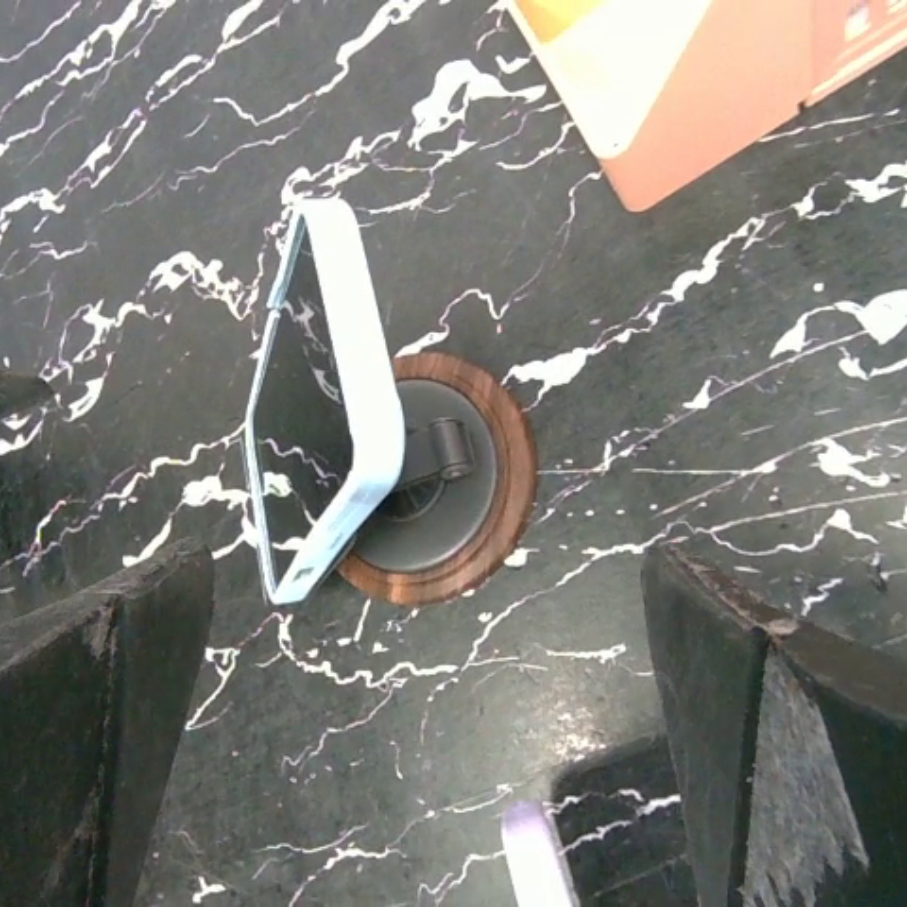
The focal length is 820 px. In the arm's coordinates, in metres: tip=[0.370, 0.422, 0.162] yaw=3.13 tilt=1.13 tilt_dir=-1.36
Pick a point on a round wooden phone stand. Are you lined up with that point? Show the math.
Round wooden phone stand: pixel (482, 496)
Where the gripper would land if lowered vertically: (614, 594)
Gap right in the picture ≈ -0.042 m
Gap up in the picture ≈ 0.035 m
Picture right, in the arm's axes = (cos(yaw), sin(yaw)) = (cos(3.13), sin(3.13)) = (-1.000, 0.012)
Picture up, in the arm's axes = (-sin(yaw), cos(yaw)) = (-0.012, -1.000)
Move = gap right · picture right + gap up · picture up = -0.042 · (-1.000, 0.012) + 0.035 · (-0.012, -1.000) = (0.042, -0.036) m
Target = tip + move = (0.370, 0.422) + (0.042, -0.036) = (0.412, 0.386) m
Length of the move = √(0.042² + (-0.036)²) = 0.055 m
Lined up (within 0.02 m)? 0.055 ≥ 0.02, so no
